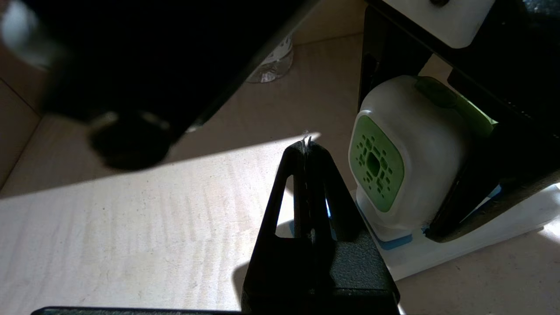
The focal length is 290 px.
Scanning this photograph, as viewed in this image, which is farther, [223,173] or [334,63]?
[334,63]

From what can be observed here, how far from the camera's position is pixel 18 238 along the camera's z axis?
0.712 ft

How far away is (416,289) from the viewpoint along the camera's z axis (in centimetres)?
16.6

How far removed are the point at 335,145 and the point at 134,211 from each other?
6.74 inches

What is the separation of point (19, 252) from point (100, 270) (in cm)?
7.2

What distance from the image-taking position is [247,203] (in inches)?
8.51

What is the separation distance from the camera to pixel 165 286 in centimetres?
18.3

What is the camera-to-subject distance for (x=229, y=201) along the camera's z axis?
0.719ft

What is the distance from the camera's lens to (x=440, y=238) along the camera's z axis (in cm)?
11.7

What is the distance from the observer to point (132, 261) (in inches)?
7.73

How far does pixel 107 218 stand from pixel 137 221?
27 mm

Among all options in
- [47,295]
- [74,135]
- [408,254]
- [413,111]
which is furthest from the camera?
[74,135]

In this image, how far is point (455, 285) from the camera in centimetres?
16.5

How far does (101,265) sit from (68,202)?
0.245 ft

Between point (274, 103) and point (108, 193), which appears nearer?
point (108, 193)

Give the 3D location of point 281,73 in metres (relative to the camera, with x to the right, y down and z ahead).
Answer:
(0.002, -0.099, 0.319)

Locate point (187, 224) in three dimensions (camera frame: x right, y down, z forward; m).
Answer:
(-0.069, 0.046, 0.210)

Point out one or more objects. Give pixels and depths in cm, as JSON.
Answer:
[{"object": "power strip", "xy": [481, 236], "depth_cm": 16.5}]
